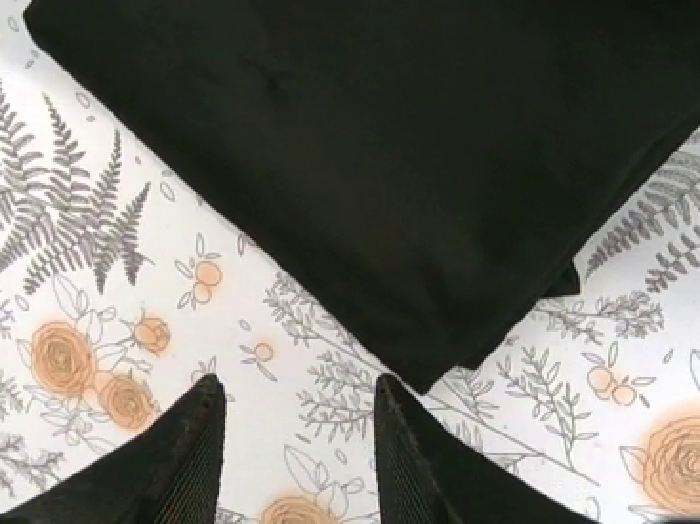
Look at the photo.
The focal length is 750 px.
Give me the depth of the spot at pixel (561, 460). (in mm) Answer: From the lens, the spot at pixel (561, 460) is about 299 mm away.
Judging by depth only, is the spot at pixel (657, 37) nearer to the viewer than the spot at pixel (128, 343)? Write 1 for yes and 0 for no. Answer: 1
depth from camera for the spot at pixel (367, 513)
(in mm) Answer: The range from the camera to the spot at pixel (367, 513) is 329 mm.
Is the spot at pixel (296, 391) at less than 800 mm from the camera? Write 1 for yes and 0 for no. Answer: 1
